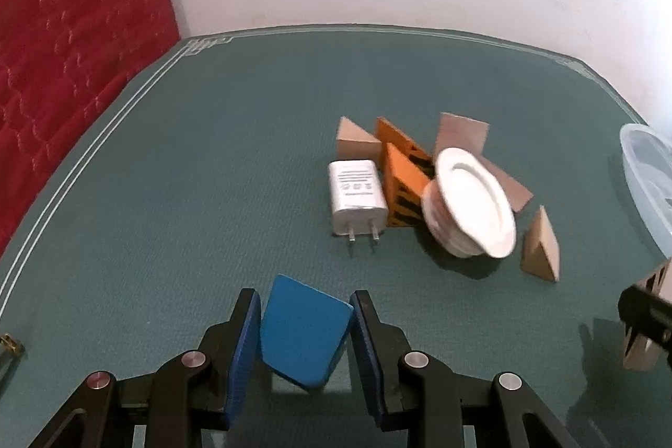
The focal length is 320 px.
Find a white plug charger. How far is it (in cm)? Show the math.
Position in the image: (357, 197)
Opposite edges: (330, 202), (384, 198)
Apparent span = √((384 - 330)² + (202 - 198)²) = 54 px
Actual span ≈ 3.0 cm
Depth = focal length × actual span / apparent span = 320 × 3.0 / 54 = 17.8 cm
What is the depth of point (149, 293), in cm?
16.7
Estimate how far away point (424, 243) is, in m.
0.17
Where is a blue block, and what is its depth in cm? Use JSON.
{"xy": [302, 341], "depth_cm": 9.6}
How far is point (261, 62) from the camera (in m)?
0.37
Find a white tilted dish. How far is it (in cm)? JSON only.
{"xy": [472, 203], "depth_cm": 15.1}
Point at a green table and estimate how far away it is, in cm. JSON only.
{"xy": [208, 184], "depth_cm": 22.4}
